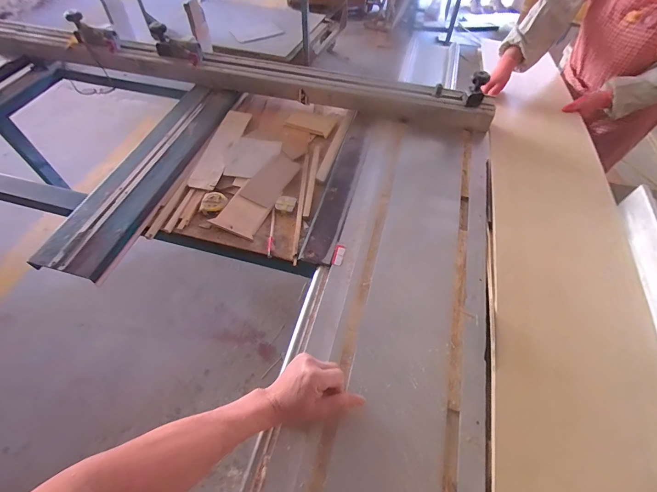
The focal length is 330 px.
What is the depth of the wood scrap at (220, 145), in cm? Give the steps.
Edges: (241, 111), (197, 188)
Physical size across the line of sight ≈ 23.3 cm
Size in the image = √((241 − 197)² + (188 − 111)²) = 89 px
Distance from the camera = focal length × physical size / size in the image = 330 × 23.3 / 89 = 86.4 cm
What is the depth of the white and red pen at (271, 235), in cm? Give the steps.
Edges: (274, 209), (268, 257)
Physical size across the line of sight ≈ 10.4 cm
Size in the image = √((274 − 268)² + (257 − 209)²) = 48 px
Distance from the camera = focal length × physical size / size in the image = 330 × 10.4 / 48 = 71.5 cm
